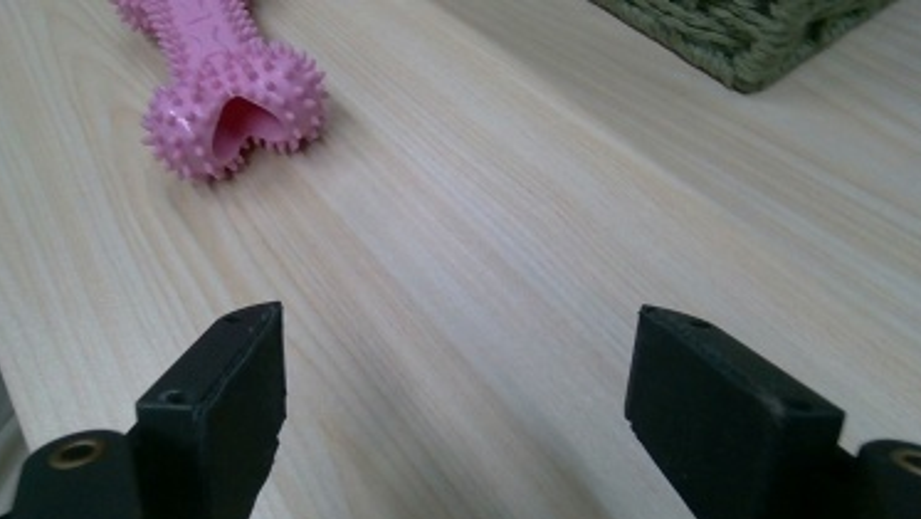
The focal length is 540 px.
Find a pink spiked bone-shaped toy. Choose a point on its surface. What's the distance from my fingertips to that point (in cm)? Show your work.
Where the fingertips would meet: at (446, 327), depth ≈ 11.2 cm
Pink spiked bone-shaped toy: at (243, 92), depth ≈ 16.3 cm
Ahead = object depth - fingertip depth = 16.3 - 11.2 = 5.1 cm
Right of the fingertips ≈ -5.8 cm
Down from the fingertips ≈ -6.8 cm
Total distance = √(ahead² + right² + down²) = √(5.1² + (-5.8)² + (-6.8)²) = 10.3 cm
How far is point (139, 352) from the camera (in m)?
0.154
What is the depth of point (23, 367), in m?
0.156
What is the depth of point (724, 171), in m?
0.161
